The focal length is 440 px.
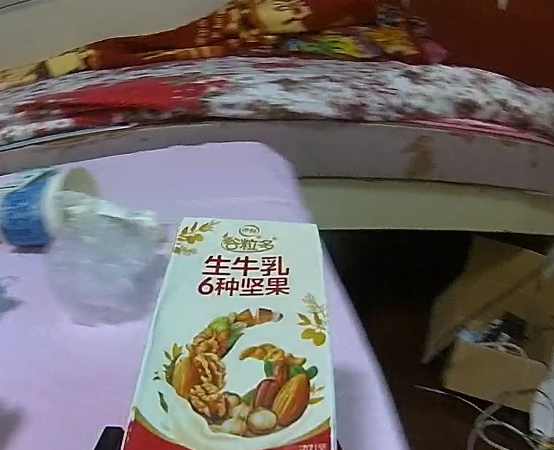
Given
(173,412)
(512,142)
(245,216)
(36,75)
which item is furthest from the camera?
(36,75)

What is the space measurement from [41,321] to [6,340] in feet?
0.096

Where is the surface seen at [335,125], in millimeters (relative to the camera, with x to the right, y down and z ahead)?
(96, -162, 697)

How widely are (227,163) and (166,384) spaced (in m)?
0.465

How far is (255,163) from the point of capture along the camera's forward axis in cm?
54.9

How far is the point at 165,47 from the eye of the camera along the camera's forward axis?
1.528 m

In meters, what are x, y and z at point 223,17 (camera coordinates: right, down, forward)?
(-0.184, -0.863, 1.654)

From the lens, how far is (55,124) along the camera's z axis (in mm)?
638

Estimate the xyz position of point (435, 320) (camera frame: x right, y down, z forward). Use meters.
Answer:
(0.362, 0.198, 0.930)

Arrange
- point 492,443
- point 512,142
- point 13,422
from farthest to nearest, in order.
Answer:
1. point 512,142
2. point 492,443
3. point 13,422

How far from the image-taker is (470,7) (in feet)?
3.797

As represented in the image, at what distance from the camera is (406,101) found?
720 mm

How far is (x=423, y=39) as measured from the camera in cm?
140.1

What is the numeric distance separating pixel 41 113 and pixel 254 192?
1.400ft

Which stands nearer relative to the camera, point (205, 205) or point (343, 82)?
point (205, 205)

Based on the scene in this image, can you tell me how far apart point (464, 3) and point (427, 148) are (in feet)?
2.685

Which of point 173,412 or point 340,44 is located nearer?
point 173,412

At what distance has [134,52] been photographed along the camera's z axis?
149.5 centimetres

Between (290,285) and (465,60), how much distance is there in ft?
4.488

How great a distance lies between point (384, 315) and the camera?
100.1cm

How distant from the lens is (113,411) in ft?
0.640

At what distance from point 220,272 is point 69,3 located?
221.1 centimetres

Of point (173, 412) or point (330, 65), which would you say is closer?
point (173, 412)
